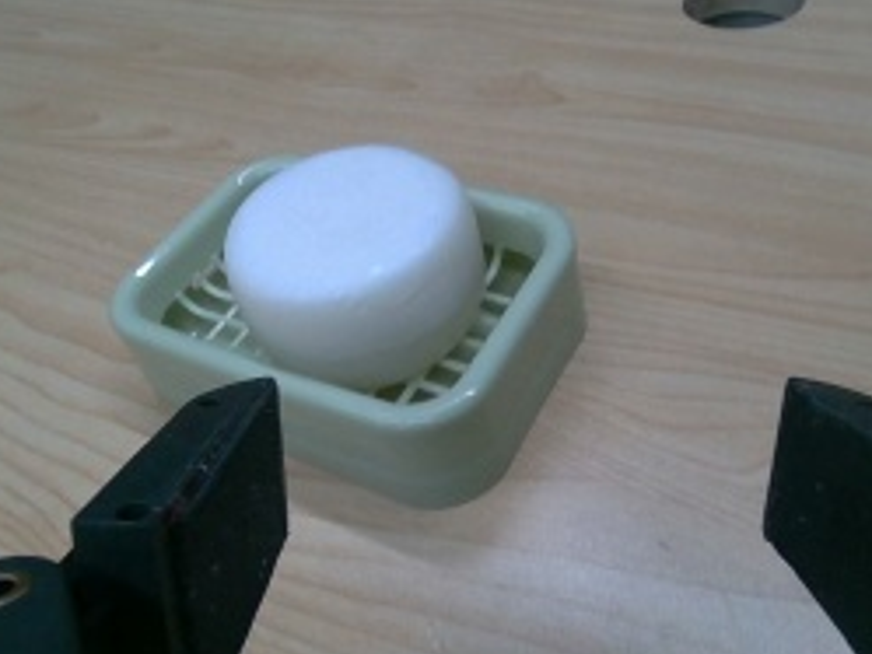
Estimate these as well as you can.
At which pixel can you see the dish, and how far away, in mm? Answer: [520, 358], 185 millimetres
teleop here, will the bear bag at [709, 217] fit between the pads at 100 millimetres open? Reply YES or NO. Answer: no bear bag in this image
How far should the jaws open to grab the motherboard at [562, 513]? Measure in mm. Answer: not in this picture
